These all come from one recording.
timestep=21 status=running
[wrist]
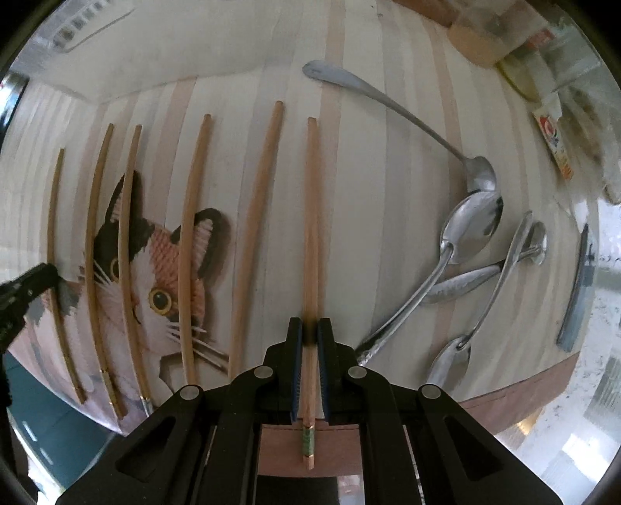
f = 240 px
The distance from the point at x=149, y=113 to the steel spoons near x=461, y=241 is 205mm.
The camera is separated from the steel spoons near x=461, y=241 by 115mm.
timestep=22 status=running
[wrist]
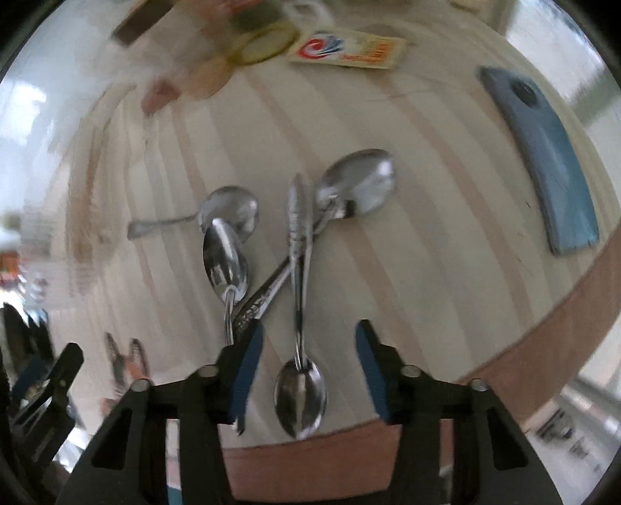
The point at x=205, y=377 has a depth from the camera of 74mm.
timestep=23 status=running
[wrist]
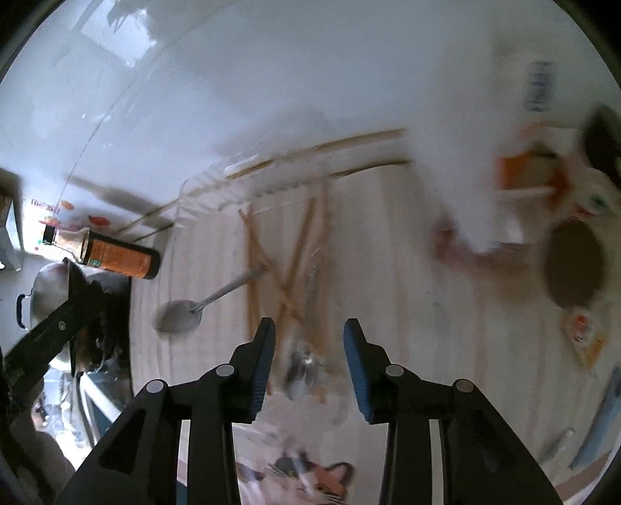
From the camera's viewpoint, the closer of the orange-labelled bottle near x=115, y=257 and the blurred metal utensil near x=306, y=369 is the blurred metal utensil.
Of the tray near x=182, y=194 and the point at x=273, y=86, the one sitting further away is the tray near x=182, y=194.
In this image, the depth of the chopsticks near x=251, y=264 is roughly 286mm.
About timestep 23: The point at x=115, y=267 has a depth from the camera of 301mm.
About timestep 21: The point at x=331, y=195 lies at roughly 116mm from the camera.
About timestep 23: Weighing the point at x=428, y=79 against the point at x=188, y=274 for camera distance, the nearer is the point at x=428, y=79.
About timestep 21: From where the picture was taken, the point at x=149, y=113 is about 104mm away.
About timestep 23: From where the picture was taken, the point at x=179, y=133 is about 191mm away.
